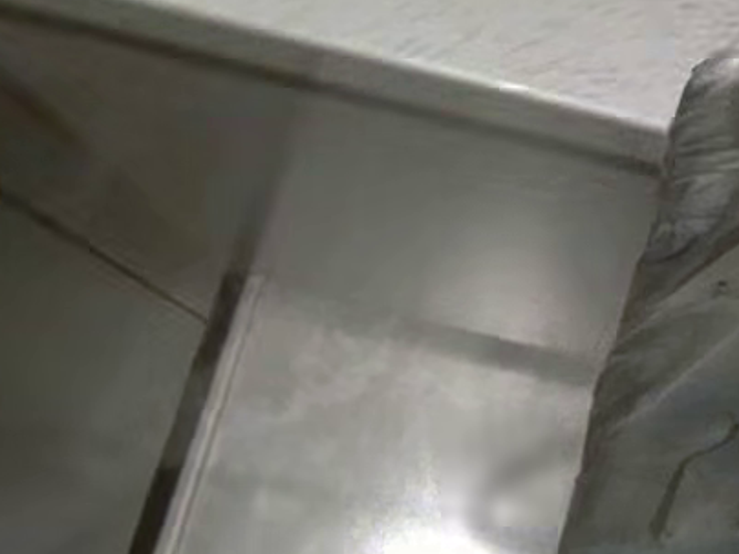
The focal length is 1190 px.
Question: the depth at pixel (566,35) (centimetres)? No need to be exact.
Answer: 42

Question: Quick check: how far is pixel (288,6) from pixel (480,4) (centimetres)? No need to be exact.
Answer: 7

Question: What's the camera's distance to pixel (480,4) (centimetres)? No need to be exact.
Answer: 43

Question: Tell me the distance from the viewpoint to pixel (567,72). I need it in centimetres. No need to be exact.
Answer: 42

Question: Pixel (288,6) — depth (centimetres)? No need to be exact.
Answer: 44

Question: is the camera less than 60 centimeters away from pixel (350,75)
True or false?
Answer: True

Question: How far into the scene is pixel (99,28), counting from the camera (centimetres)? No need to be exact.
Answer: 46

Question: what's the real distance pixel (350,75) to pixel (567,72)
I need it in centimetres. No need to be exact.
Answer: 8

